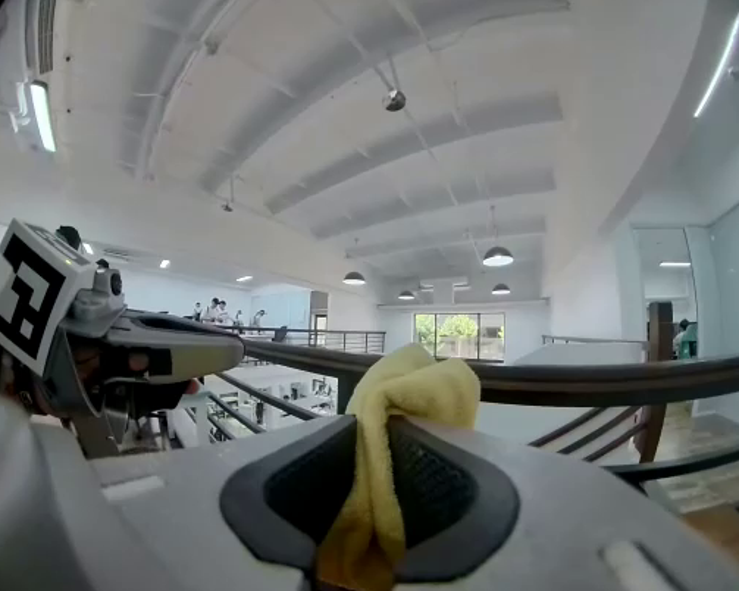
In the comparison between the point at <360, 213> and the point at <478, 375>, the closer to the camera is the point at <478, 375>.
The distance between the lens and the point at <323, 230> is 560 centimeters.
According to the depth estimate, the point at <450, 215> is 445 centimeters from the camera.
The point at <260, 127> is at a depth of 251 centimeters.
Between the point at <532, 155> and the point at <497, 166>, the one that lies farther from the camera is the point at <497, 166>.
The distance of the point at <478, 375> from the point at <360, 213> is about 502 centimeters.
